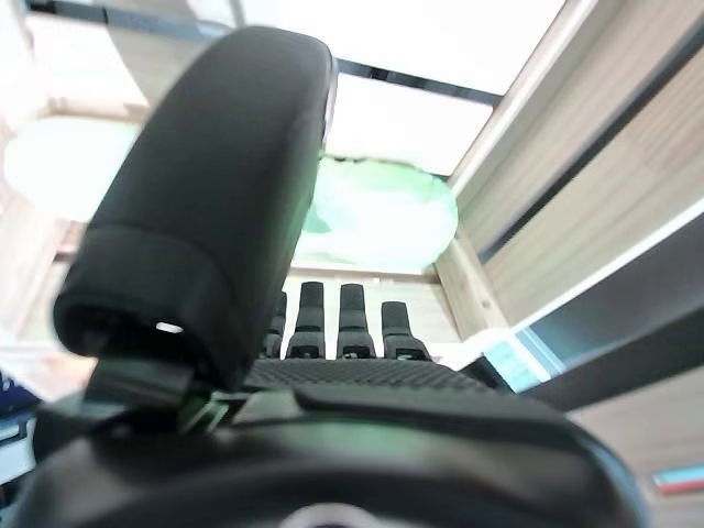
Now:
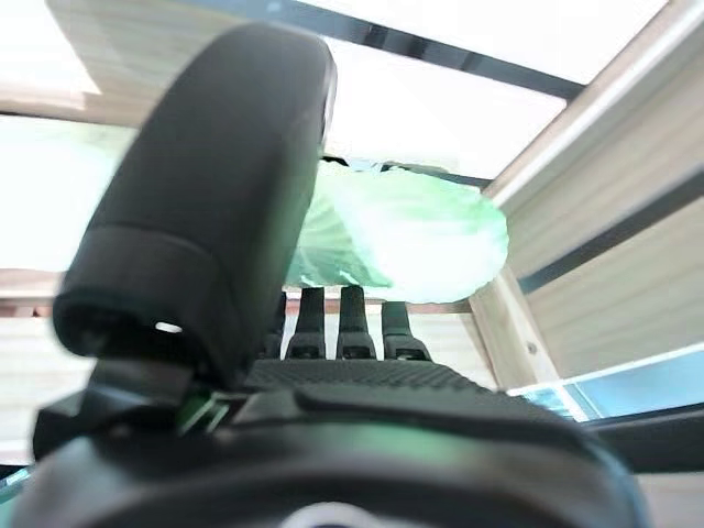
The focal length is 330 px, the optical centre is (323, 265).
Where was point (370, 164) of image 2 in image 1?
[350, 158]
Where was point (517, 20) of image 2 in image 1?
[441, 52]
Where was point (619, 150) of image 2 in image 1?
[534, 141]
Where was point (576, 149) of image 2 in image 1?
[507, 144]
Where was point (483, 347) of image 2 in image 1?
[450, 309]
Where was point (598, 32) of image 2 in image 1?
[502, 58]
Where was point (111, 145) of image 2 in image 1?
hidden
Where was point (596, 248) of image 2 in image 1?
[527, 217]
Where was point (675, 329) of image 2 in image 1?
[582, 268]
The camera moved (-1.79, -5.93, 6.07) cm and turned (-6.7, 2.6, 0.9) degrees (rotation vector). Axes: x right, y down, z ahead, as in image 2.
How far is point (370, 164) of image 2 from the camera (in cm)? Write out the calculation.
Match in image 1: (350, 158)
Lens distortion: small
With the camera's turn undone = (350, 158) rotated by (6.7, -2.6, -0.9) degrees = (334, 113)
Parallax in y = 113 - 164 = -51 px
Pixels from centre = 113 - 265 = -152 px
Depth = (focal length * move down - pixels from centre * move ahead) / parallax = (330 * (-5.93) - (-152) * 6.07) / (-51) = (-1956.9 - (-922.64)) / (-51) = -1034.26 / (-51) = 20.3 cm
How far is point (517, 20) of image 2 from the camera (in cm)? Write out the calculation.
Match in image 1: (441, 52)
Lens distortion: small
With the camera's turn undone = (441, 52) rotated by (6.7, -2.6, -0.9) degrees = (430, -5)
Parallax in x = 430 - 517 = -87 px
Pixels from centre = 430 - 323 = 107 px
Depth = (focal length * move right - pixels from centre * move ahead) / parallax = (330 * (-1.79) - 107 * 6.07) / (-87) = (-590.7 - 649.49) / (-87) = -1240.19 / (-87) = 14.3 cm
